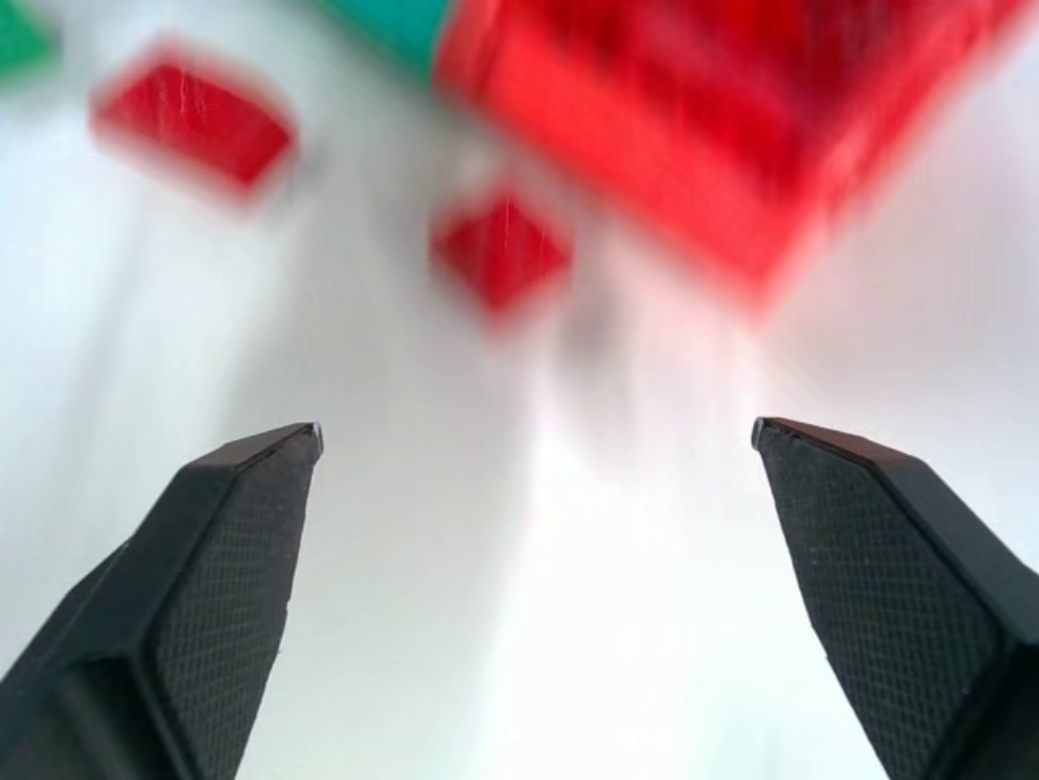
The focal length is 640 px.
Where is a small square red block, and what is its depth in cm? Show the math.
Position in the image: (499, 251)
Endpoints: (468, 286), (531, 216)
Size in pixels = √((531 - 468)² + (286 - 216)²) = 94 px
Physical size ≈ 3.0 cm
Distance = focal length · physical size / size in pixels = 640 · 3.0 / 94 = 20.4 cm
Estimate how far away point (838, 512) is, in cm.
8.0
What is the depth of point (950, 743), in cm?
6.1
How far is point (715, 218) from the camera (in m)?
0.180
